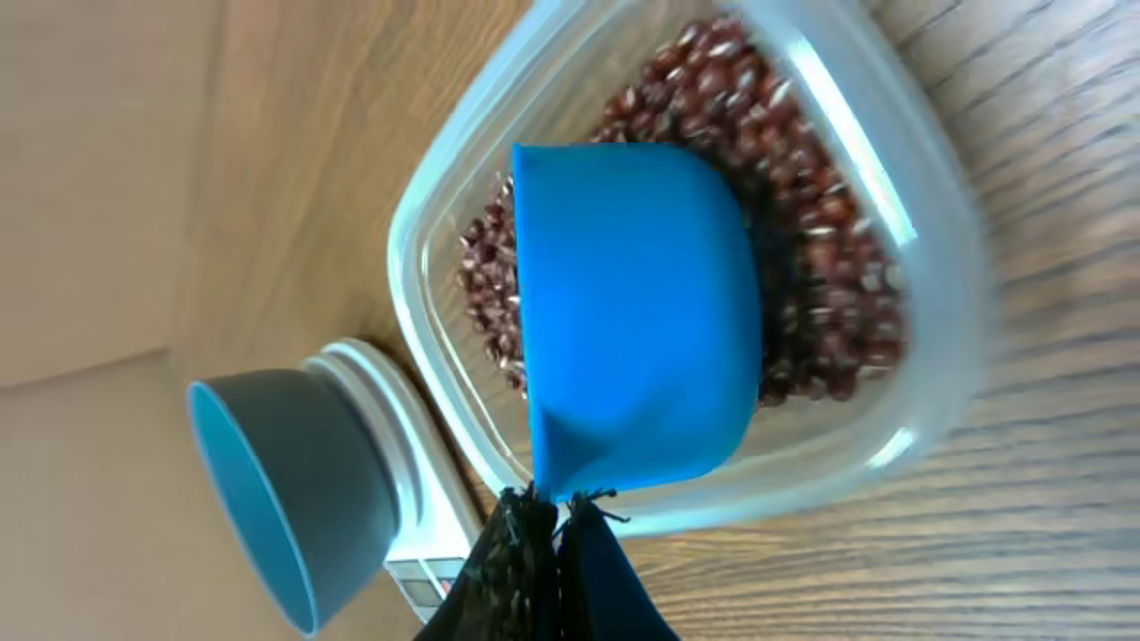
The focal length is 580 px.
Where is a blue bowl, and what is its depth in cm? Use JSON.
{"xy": [303, 481], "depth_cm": 29.6}
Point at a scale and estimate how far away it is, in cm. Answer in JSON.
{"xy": [440, 524], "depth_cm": 35.4}
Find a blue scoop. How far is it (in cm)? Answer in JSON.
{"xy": [638, 291], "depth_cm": 11.0}
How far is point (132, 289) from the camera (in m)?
0.763
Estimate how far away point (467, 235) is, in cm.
19.5
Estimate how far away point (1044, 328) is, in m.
0.137
